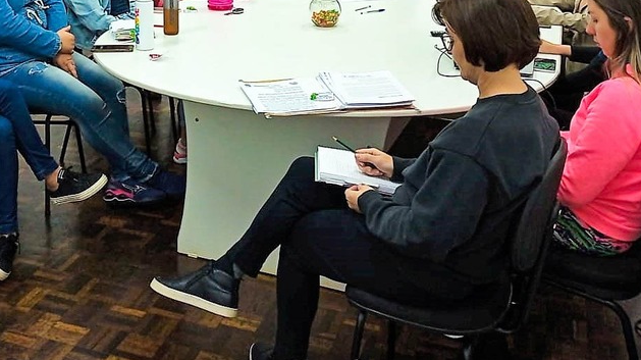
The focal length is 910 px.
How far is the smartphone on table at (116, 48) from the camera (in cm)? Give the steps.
Opposite edges: (93, 48), (134, 47)
Real size ≈ 15.1 cm
Size in the image = √((134 - 93)² + (48 - 47)²) = 41 px
Distance from the camera = focal length × real size / size in the image = 910 × 15.1 / 41 = 335.1 cm
